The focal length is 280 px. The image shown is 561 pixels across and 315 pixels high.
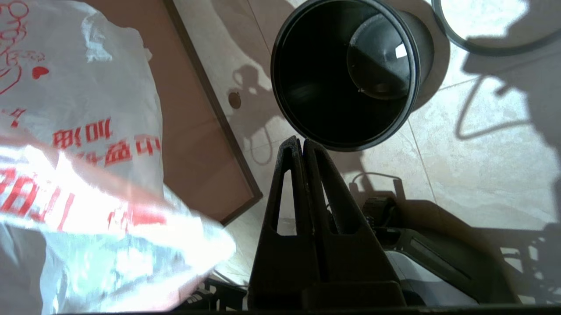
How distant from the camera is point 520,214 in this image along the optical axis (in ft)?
2.009

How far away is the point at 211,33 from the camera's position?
96.0cm

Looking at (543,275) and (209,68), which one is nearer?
(543,275)

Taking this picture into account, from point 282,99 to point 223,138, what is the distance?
1.775ft

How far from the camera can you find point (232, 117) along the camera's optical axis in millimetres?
1027

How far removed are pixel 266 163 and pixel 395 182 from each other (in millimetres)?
454

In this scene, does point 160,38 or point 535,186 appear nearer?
point 535,186

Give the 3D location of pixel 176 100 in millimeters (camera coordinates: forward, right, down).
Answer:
(930, -345, -192)

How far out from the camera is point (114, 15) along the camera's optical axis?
2.739ft

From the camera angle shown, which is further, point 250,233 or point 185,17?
point 250,233

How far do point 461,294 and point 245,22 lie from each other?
0.877 metres

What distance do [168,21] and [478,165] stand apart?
102.4 cm

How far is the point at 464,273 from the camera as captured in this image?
0.539m

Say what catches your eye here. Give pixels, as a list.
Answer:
- bin (280, 100)

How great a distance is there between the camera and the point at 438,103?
627 millimetres

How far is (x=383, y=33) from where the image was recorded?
0.615m

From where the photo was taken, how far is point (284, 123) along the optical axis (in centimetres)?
90.7

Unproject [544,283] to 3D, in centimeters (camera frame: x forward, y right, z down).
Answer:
(64.2, 60.5, 28.8)
